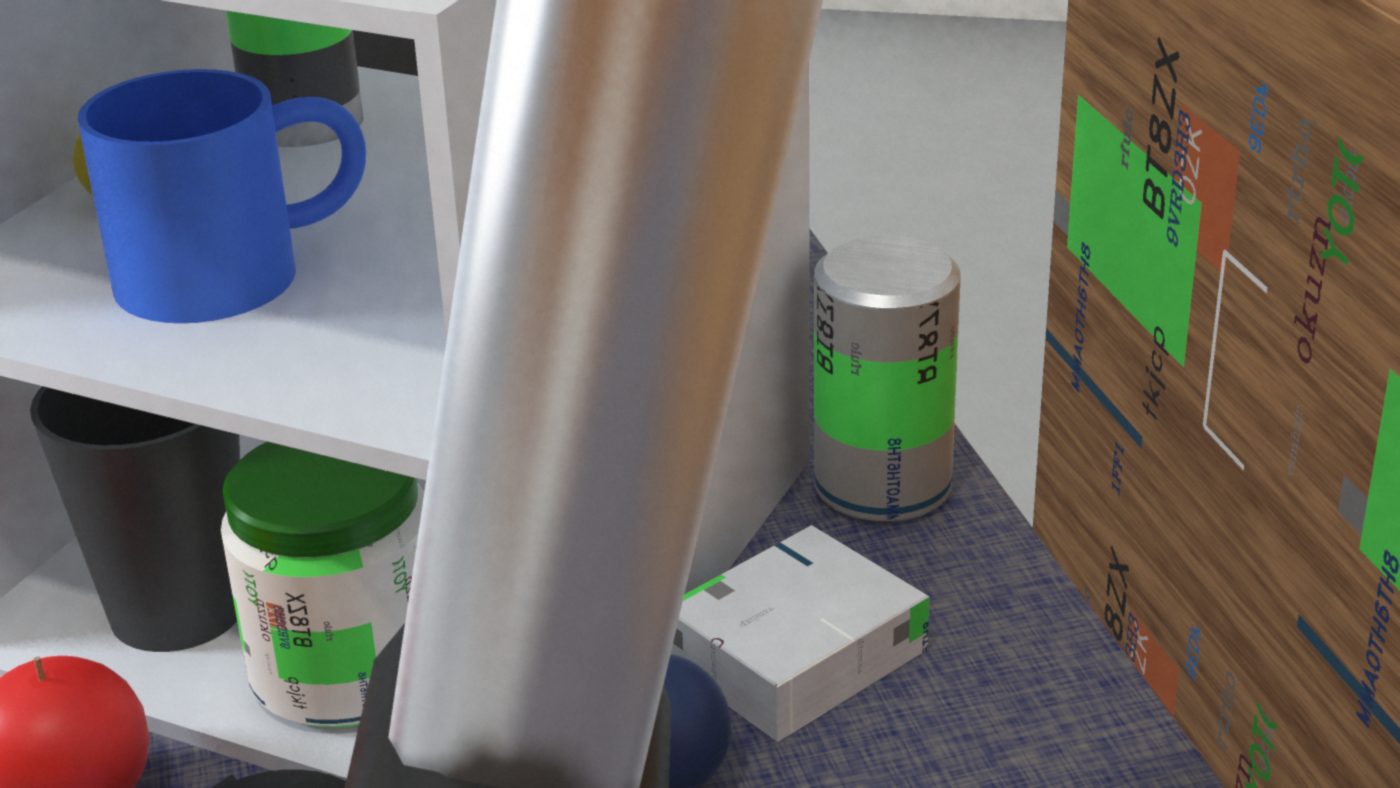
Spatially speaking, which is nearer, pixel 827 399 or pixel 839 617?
pixel 839 617

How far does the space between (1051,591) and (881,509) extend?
90mm

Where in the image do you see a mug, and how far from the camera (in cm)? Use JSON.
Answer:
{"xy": [204, 191], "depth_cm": 77.2}

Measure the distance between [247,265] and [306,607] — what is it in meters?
0.135

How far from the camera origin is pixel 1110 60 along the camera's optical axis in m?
1.225

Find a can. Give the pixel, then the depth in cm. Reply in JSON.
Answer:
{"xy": [885, 377], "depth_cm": 92.4}

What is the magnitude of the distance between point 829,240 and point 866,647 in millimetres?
1880

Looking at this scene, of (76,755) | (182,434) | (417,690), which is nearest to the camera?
(417,690)

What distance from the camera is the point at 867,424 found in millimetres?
939

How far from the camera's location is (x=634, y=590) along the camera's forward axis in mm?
472

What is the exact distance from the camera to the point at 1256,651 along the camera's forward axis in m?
1.171

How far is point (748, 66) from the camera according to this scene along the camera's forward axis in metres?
0.405

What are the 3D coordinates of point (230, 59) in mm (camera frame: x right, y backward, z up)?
(-228, -1001, 162)

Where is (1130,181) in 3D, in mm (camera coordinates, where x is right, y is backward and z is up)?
(256, -1227, 126)

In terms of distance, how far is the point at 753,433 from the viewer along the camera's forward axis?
937mm

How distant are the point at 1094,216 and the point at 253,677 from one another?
0.655m

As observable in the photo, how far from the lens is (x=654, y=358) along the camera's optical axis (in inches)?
17.13

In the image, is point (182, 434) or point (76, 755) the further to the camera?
point (182, 434)

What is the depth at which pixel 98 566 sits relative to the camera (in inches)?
34.11
